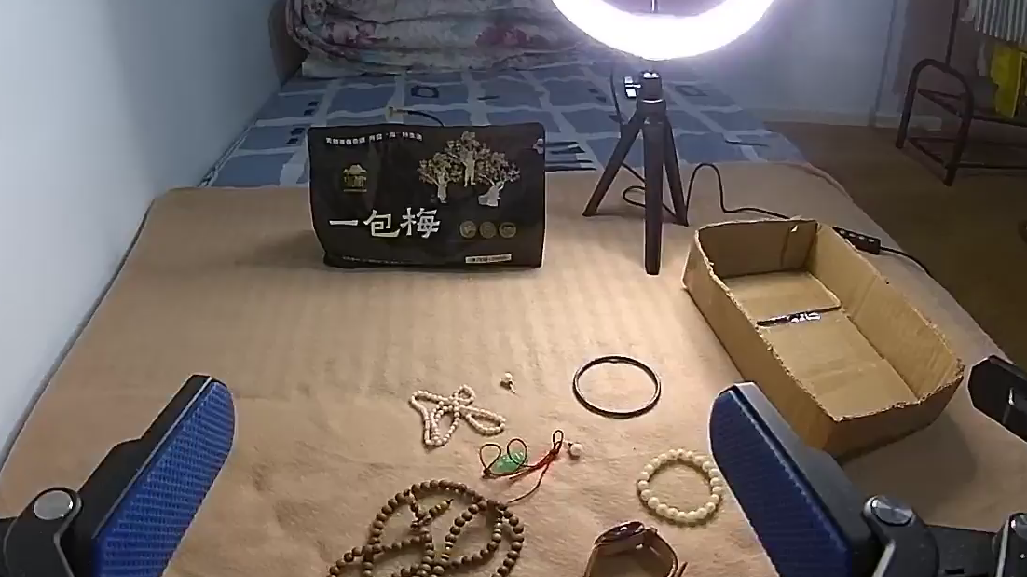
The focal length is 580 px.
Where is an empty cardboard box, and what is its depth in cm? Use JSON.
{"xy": [819, 323], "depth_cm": 46.7}
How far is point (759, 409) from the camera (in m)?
0.09
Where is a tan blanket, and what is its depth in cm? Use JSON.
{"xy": [297, 342], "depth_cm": 48.6}
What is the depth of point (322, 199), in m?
0.56
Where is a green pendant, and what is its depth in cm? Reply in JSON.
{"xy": [515, 461], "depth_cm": 37.4}
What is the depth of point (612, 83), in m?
1.20
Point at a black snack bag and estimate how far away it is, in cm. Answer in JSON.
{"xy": [428, 195], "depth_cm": 56.4}
